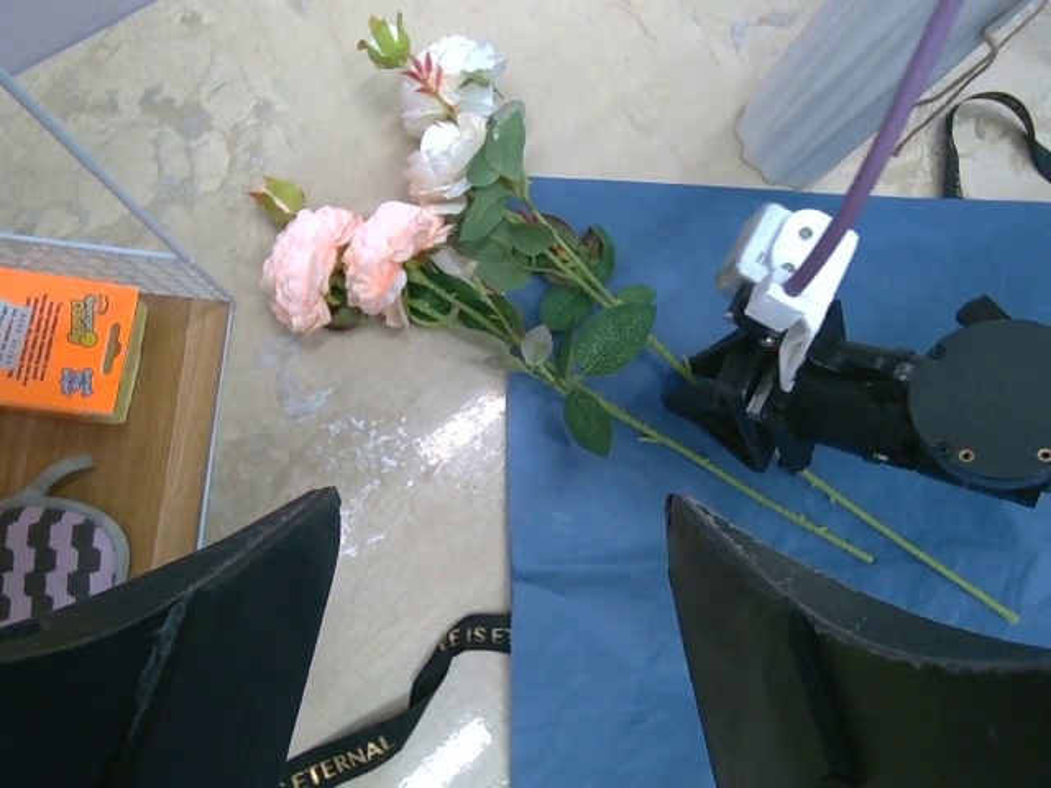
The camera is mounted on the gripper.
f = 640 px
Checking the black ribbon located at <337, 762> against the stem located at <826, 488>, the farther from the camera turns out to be the stem.
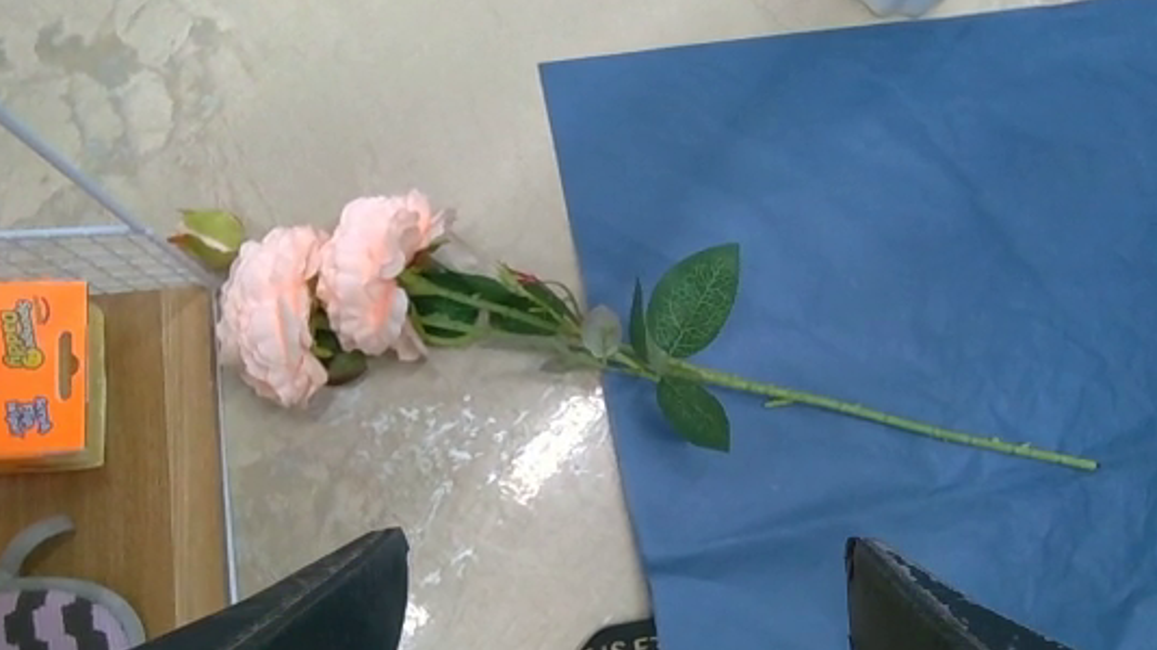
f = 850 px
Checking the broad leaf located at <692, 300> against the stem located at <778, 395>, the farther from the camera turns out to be the stem.
